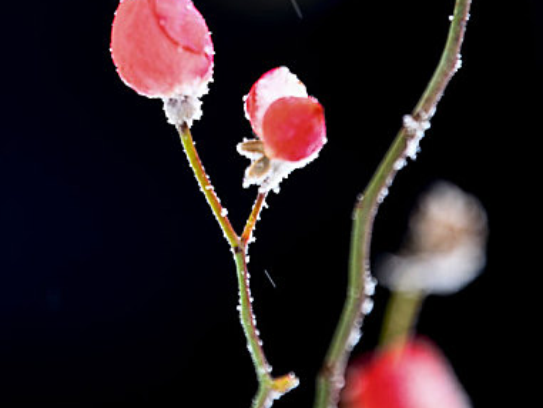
Pixel x=358, y=278 sits 0.142 metres from the camera.
From where the picture was taken, the thin stem at x=207, y=186 is about 0.151 metres away.
Measured from the camera, pixel x=158, y=29 is 0.148 metres away.
Measured from the camera, pixel x=359, y=277 is 0.142 metres away.
The distance of the thin stem at x=207, y=186 from pixel x=284, y=147 is about 0.010 metres.
The Euclidean distance from pixel x=158, y=29 to pixel x=359, y=277 measures 0.032 metres.
